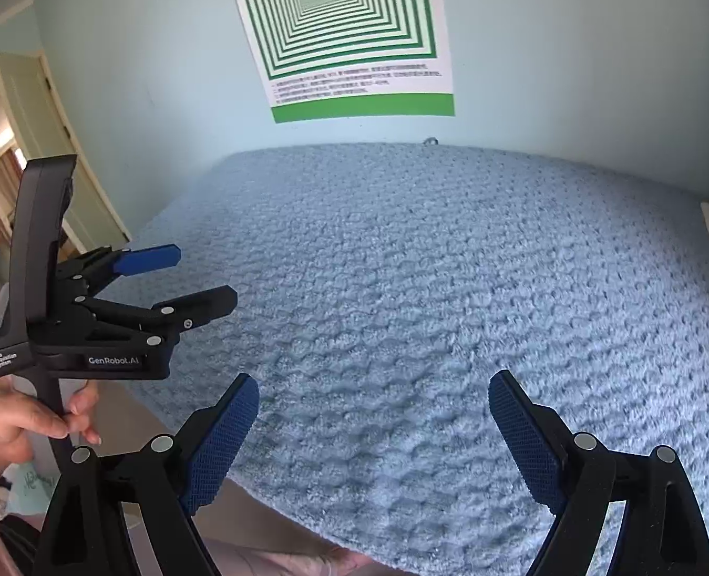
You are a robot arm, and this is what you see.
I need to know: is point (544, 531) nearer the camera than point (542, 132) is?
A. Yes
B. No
A
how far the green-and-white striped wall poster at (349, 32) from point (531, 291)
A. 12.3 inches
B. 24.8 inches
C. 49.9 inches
B
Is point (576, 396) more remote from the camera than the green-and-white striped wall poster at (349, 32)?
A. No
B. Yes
A
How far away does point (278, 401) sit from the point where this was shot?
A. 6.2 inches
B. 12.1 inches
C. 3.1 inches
B
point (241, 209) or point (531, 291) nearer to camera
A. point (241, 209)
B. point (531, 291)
B
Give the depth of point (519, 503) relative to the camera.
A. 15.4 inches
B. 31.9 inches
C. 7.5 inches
C
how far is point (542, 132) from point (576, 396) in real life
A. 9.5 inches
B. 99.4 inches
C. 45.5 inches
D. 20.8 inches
D
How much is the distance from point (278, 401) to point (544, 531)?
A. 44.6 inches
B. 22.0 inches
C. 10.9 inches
C
